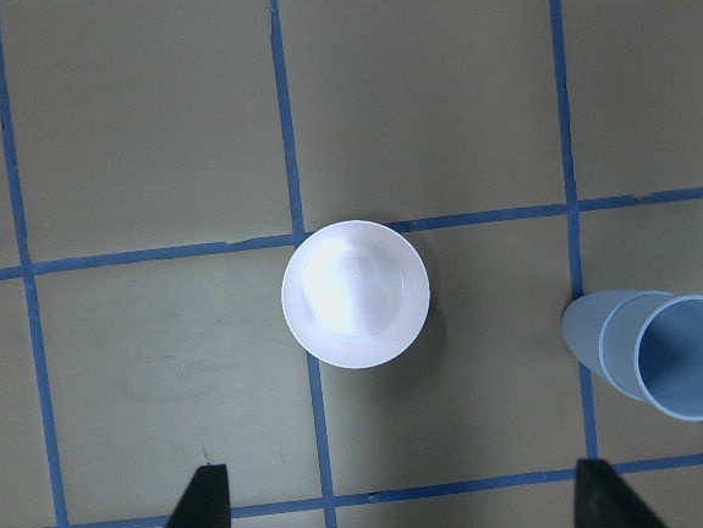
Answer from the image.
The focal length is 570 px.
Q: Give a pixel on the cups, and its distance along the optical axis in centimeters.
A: 664,362, 44 centimetres
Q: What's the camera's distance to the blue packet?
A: Not visible.
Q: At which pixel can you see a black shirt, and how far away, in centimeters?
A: Black shirt not visible.
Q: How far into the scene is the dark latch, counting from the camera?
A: Dark latch not found.
